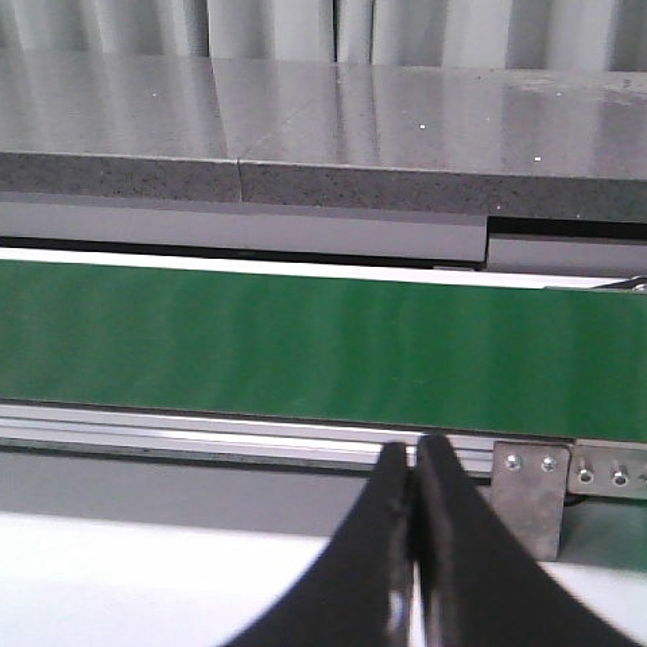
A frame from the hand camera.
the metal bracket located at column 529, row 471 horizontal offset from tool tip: right by 50 mm
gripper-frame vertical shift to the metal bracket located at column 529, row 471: down by 103 mm
